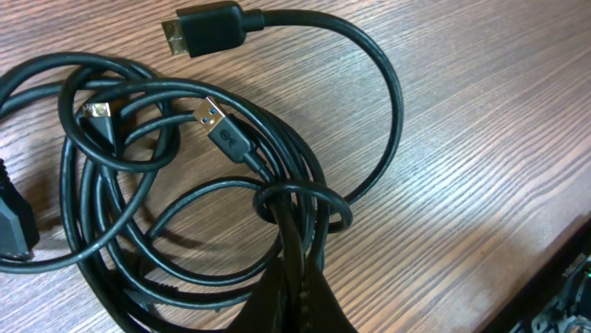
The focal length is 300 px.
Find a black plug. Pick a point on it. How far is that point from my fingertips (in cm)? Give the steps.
Where the fingertips would meet: pixel (293, 273), depth ≈ 9.5 cm
Black plug: pixel (212, 26), depth ≈ 9.9 cm
Ahead = object depth - fingertip depth = 9.9 - 9.5 = 0.4 cm
Right of the fingertips ≈ -2.7 cm
Down from the fingertips ≈ -8.0 cm
Total distance = √(ahead² + right² + down²) = √(0.4² + (-2.7)² + (-8.0)²) = 8.5 cm
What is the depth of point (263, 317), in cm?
5.9
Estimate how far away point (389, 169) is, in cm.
23.4
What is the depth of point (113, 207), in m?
0.14
